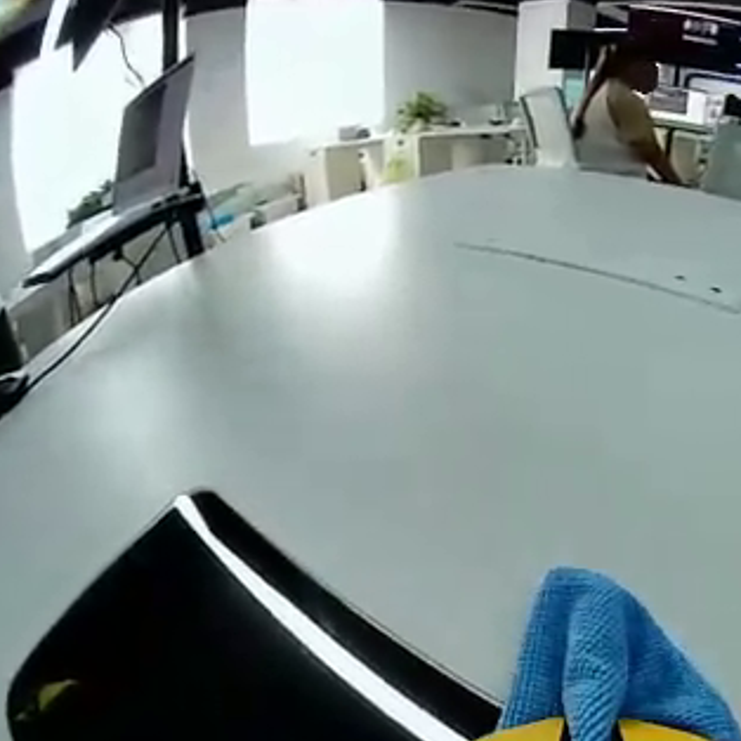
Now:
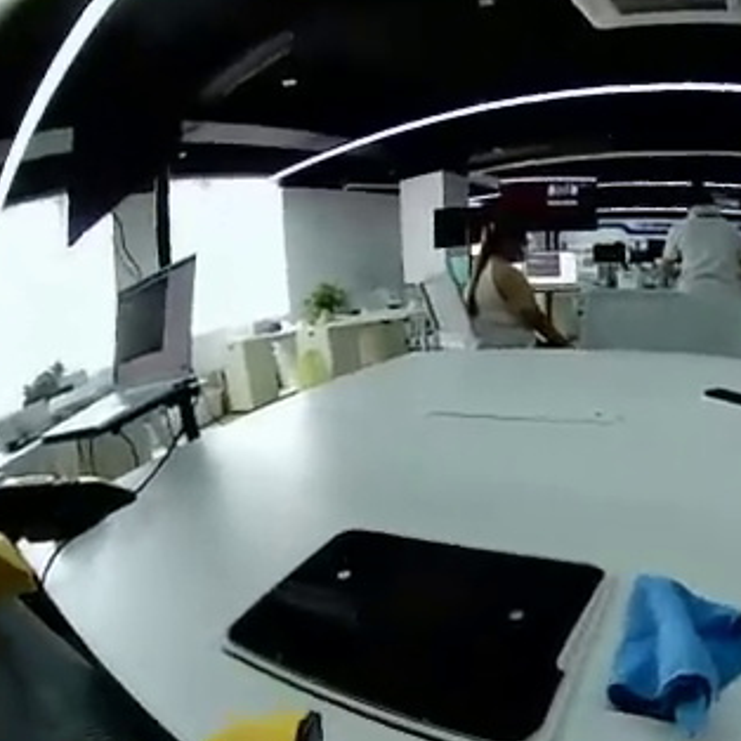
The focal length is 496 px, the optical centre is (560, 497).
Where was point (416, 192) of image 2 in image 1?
[536, 15]
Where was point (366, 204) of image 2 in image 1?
[480, 22]
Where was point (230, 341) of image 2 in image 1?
[312, 147]
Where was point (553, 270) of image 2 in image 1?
[679, 107]
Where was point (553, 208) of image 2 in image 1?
[688, 44]
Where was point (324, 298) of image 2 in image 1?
[420, 108]
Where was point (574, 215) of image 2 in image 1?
[710, 57]
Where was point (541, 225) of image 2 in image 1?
[671, 59]
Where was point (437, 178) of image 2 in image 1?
[561, 3]
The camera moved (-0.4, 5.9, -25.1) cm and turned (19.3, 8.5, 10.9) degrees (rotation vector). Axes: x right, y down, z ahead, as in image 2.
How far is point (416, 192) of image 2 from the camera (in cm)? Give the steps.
In image 1: (536, 15)
Lens distortion: too large to triangulate
Estimated depth ≈ 517.7 cm
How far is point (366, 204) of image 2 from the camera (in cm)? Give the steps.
In image 1: (480, 22)
Lens distortion: too large to triangulate
Estimated depth ≈ 513.9 cm
